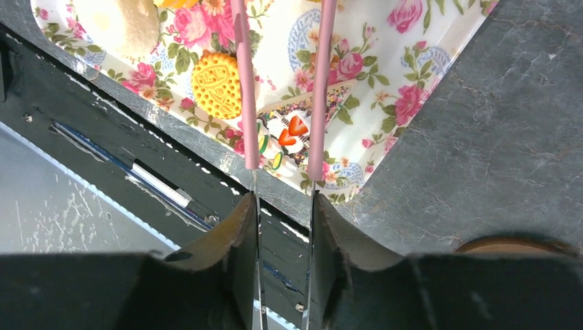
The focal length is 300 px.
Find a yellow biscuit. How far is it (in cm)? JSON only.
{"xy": [215, 73], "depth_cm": 20.9}
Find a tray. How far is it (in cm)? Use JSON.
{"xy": [399, 42], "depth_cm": 17.3}
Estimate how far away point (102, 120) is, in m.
0.289
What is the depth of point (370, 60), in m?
0.182
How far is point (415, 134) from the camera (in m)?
0.195
